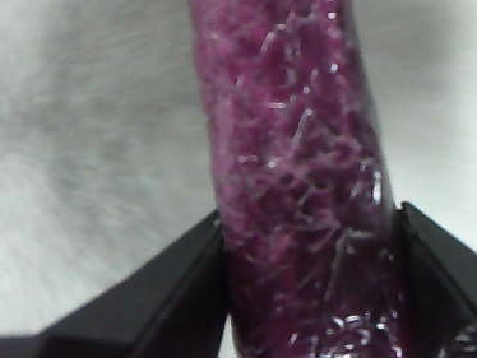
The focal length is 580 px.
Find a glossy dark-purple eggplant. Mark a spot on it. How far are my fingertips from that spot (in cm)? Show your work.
Where the fingertips would meet: pixel (316, 222), depth ≈ 13.3 cm
Glossy dark-purple eggplant: pixel (293, 144), depth ≈ 10.5 cm
Ahead = object depth - fingertip depth = 10.5 - 13.3 = -2.8 cm
Right of the fingertips ≈ -0.4 cm
Down from the fingertips ≈ -2.0 cm
Distance = sqrt(ahead^2 + right^2 + down^2) = sqrt((-2.8)^2 + (-0.4)^2 + (-2.0)^2) = 3.5 cm
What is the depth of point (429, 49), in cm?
18.1
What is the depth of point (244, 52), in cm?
10.8
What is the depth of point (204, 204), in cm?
17.5
